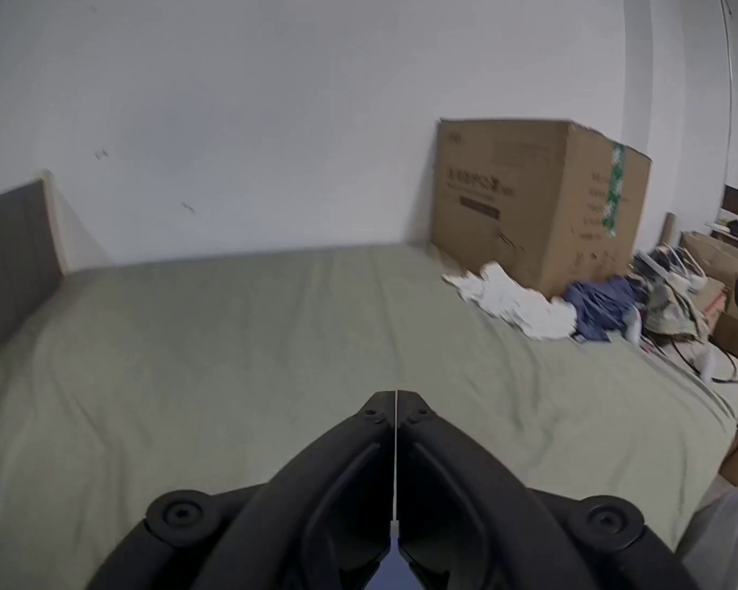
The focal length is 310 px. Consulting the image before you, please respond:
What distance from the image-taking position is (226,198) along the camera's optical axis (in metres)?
0.943

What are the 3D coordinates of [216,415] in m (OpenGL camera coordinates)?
(-0.236, -0.189, -0.416)

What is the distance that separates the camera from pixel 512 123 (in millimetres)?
687

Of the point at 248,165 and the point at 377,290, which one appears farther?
the point at 248,165

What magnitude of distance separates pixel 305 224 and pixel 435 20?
94.4cm

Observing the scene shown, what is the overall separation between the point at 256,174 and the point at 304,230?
0.267 metres

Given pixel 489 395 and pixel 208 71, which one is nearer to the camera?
pixel 489 395

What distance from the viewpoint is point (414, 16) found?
793mm

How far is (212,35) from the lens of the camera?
65.8 cm

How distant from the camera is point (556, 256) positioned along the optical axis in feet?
2.236

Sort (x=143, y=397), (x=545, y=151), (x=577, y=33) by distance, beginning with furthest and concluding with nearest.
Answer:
1. (x=577, y=33)
2. (x=545, y=151)
3. (x=143, y=397)

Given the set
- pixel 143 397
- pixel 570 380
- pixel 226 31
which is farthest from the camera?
pixel 226 31

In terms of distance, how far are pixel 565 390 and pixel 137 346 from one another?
848 millimetres

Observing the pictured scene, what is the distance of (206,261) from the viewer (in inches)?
37.09

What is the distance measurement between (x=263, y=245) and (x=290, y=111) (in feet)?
1.559

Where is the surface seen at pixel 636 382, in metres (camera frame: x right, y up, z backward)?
(0.548, -0.203, -0.459)

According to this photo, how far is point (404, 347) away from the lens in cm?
59.8

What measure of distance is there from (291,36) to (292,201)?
58.0 centimetres

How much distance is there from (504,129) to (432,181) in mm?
443

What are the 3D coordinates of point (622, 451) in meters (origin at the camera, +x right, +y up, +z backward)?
(0.389, -0.265, -0.330)

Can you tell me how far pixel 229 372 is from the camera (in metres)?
0.505

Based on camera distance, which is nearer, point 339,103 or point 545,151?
point 545,151

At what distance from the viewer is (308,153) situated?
37.78 inches
